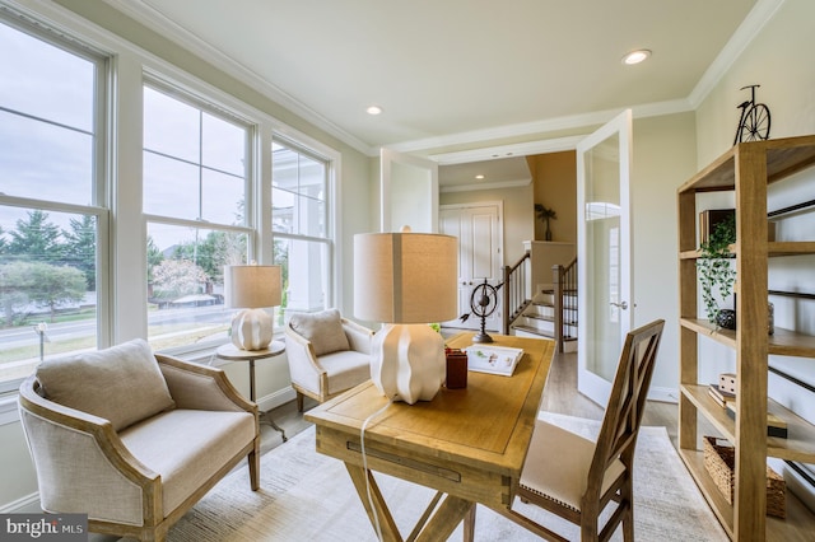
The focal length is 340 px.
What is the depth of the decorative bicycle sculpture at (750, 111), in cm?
210.5
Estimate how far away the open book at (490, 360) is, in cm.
152.2
